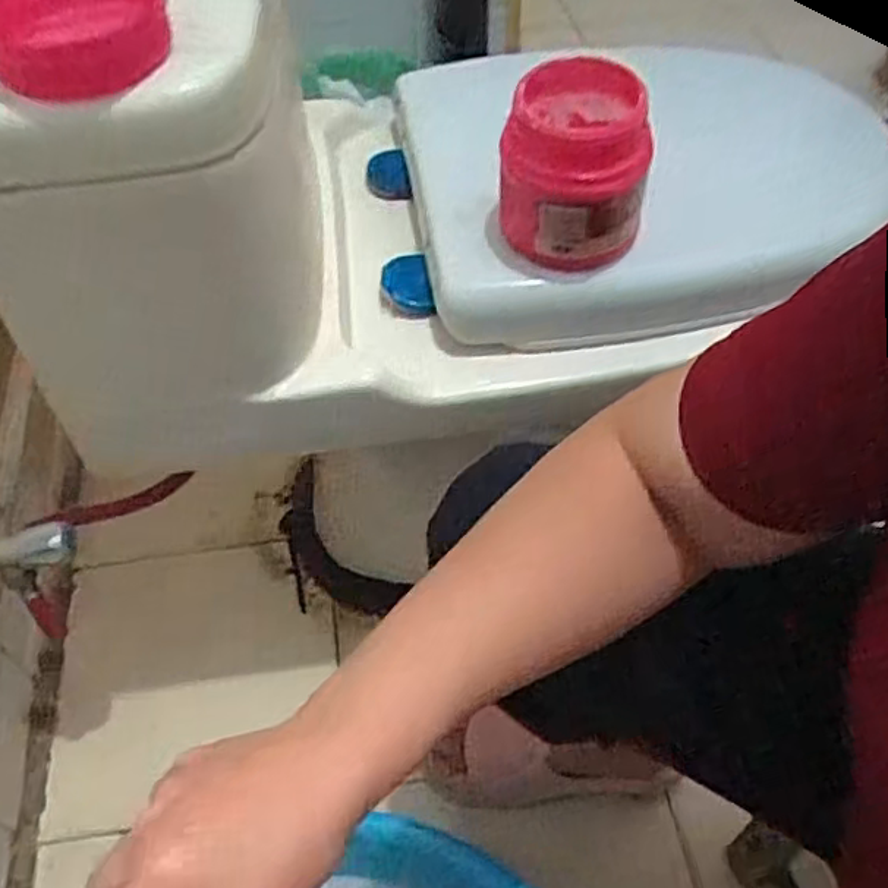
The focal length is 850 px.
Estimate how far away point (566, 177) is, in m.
0.54
